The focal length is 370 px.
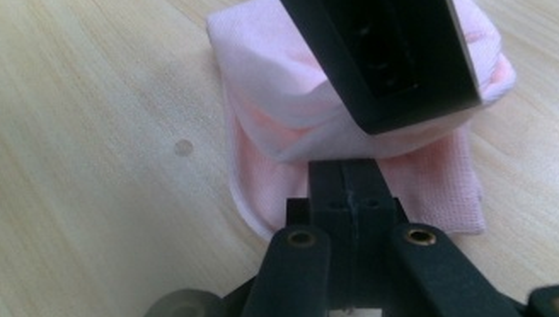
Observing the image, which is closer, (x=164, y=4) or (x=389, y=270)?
(x=389, y=270)

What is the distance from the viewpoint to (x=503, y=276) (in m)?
0.10

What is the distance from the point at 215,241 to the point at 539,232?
9.8 centimetres

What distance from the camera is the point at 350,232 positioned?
0.07m

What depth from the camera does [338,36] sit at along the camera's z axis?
72 mm

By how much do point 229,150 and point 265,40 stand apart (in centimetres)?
4.6

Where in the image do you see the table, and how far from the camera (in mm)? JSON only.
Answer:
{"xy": [72, 123], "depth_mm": 134}

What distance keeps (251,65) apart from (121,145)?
51 mm

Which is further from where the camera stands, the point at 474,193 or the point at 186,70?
the point at 186,70

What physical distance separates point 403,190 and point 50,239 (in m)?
0.10

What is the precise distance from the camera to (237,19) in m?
0.14

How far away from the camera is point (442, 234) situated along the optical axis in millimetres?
66

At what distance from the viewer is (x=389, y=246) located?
0.07m

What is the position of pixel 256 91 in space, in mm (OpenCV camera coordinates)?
(-7, -21, 114)

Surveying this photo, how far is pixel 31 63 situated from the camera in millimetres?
150

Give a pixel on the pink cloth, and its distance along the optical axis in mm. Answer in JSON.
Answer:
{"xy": [276, 97], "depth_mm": 109}

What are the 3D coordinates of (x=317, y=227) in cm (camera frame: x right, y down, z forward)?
(0.8, 1.4, 7.3)

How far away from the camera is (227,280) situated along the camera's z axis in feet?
0.34

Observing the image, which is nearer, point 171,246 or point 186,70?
point 171,246
